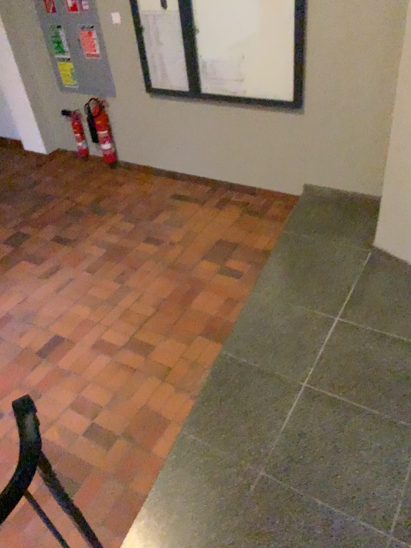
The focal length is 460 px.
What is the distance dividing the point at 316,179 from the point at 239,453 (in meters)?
2.51

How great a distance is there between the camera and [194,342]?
9.76ft

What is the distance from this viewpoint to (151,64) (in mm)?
4082

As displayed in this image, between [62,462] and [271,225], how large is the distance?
8.14 ft

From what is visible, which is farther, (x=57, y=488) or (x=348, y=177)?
(x=348, y=177)

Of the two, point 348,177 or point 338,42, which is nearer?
point 338,42

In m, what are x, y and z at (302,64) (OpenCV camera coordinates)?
(0.72, -1.51, 3.39)

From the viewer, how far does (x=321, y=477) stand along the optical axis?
2.06m

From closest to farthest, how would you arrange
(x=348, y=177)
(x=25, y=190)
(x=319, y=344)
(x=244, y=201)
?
1. (x=319, y=344)
2. (x=348, y=177)
3. (x=244, y=201)
4. (x=25, y=190)

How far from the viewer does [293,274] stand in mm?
3154

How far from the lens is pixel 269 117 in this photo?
12.4 feet

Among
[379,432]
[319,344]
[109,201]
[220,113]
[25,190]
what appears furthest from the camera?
[25,190]

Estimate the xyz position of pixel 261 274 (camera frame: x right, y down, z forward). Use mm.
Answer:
(397, 41, 3205)

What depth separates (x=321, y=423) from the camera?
2264 millimetres

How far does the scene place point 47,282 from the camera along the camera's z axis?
3619 mm

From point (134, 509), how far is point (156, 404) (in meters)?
0.61

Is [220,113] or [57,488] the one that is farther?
[220,113]

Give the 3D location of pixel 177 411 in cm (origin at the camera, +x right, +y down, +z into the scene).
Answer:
(-15, 81, 259)

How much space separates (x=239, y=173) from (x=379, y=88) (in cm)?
145

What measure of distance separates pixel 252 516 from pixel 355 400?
79 cm

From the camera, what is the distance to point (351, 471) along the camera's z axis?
6.78 feet

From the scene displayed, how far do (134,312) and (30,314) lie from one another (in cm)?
79

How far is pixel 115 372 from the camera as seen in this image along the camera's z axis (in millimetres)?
2846
